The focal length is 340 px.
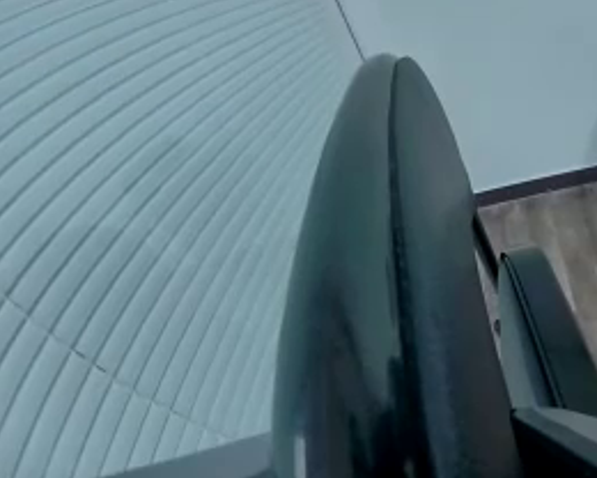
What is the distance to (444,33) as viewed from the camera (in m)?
1.027

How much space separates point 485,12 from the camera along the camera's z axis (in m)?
0.926

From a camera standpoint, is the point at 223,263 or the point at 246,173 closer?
the point at 223,263

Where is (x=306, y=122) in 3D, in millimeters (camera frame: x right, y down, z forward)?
(7, -228, 697)

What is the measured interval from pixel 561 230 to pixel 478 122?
56.1cm

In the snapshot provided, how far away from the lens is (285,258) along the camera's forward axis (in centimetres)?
56.3

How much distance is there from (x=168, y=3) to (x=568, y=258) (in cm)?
133.3

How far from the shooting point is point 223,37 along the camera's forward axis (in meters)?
0.544

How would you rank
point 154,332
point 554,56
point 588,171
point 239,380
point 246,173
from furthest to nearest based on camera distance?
point 588,171
point 554,56
point 246,173
point 239,380
point 154,332

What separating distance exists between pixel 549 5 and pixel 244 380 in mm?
1338

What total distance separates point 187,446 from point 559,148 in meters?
1.505

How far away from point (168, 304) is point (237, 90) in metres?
0.334

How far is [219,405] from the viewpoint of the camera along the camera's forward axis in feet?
1.310

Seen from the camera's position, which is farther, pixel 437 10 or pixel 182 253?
pixel 437 10

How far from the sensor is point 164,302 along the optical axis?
0.390 metres

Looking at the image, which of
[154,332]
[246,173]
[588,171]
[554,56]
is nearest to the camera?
[154,332]

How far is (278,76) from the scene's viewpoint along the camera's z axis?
0.650m

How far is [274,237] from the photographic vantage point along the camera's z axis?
552 millimetres

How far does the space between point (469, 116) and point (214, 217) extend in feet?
3.665

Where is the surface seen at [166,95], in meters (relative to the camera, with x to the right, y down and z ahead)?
(-0.171, -0.172, 0.443)

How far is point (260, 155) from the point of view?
568 millimetres

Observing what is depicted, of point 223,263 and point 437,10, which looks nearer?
point 223,263

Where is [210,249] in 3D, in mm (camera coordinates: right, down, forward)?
(-108, 12, 455)
